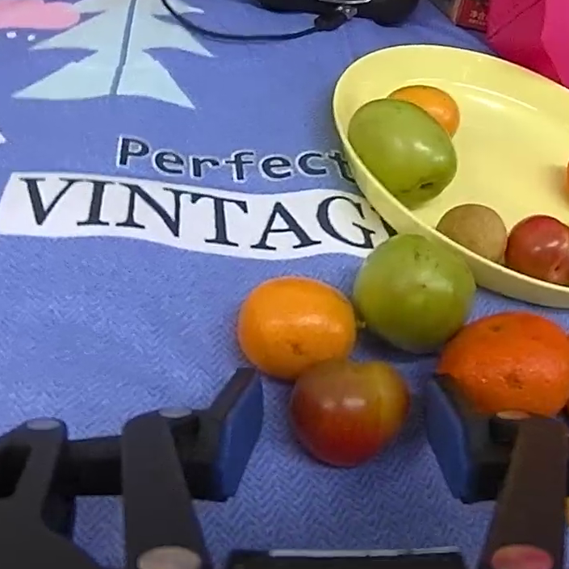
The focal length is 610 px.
Q: Suppose you tipped the photo onto its side so its top edge faced right. Which of the red plum or the green fruit near column 414, row 289 would sit nearer the left edge?
A: the red plum
Q: Trimming the picture strip by strip from its top, does the green fruit near column 414, row 289 survive longer than the red plum?
A: no
Q: If the red plum is nudged a bit to the left in the camera view, does the horizontal gap between it and the deep-orange tangerine near column 511, row 363 shrink?
A: no
Q: Starting from the centre of the picture, which direction leads away from the yellow plate near column 515, row 111, left or right?
A: left
Q: Applying a synthetic depth-of-field filter focused right near the lens, which would lose more detail, the small brownish fruit near column 472, row 232 or the red plum?
A: the small brownish fruit
Q: After a horizontal flip of this frame, like a selfie preview, where would the deep-orange tangerine near column 511, row 363 appear: right or left?
A: left
